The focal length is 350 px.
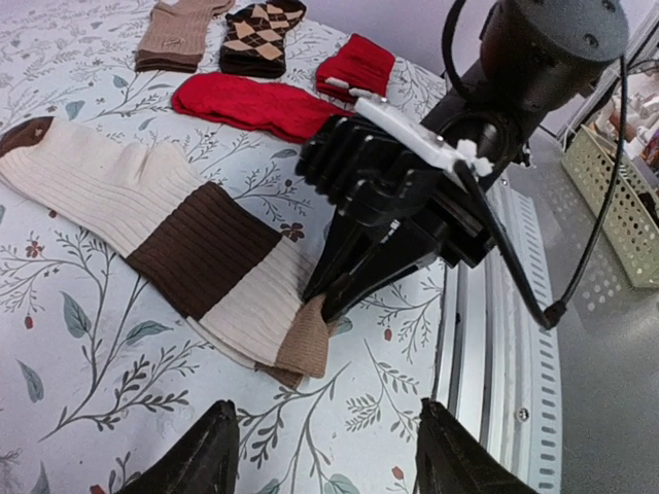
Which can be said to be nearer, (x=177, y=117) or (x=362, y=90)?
(x=177, y=117)

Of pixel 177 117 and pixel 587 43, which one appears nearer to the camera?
pixel 587 43

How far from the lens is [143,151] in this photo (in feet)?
0.759

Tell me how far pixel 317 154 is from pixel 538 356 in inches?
10.09

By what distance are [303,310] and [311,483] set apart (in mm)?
96

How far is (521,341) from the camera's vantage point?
0.247 m

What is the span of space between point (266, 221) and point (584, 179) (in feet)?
1.779

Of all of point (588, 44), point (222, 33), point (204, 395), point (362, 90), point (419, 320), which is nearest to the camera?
point (588, 44)

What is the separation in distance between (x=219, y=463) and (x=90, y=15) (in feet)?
1.932

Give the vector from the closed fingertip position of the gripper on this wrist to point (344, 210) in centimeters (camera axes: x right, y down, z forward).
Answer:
(0.5, -6.1, 0.6)

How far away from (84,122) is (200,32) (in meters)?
0.223

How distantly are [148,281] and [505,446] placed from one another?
0.252 meters

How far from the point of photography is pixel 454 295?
25.6 centimetres

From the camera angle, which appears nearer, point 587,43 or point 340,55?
point 587,43

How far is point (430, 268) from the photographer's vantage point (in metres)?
0.266

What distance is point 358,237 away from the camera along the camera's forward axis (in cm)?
18.0

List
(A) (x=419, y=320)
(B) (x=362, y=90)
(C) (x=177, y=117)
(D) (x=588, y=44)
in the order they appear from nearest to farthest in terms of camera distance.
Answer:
(D) (x=588, y=44)
(A) (x=419, y=320)
(C) (x=177, y=117)
(B) (x=362, y=90)

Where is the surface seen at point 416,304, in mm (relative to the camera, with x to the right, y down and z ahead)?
(64, 44, 240)

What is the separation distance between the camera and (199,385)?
16.3cm

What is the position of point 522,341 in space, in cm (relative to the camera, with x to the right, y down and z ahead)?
(16.0, 8.0, 24.8)

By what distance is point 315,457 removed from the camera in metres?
0.159

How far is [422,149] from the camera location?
10.1cm

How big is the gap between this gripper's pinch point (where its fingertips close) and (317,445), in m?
0.088

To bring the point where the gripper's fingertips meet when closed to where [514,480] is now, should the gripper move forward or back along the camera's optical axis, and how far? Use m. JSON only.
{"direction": "back", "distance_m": 0.042}

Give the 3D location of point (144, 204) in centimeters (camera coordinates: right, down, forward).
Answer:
(-11.8, -2.5, 20.7)

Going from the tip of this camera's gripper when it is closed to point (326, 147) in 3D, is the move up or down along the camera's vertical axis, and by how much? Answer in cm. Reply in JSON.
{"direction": "up", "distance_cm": 7.9}

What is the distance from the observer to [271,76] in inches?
14.27
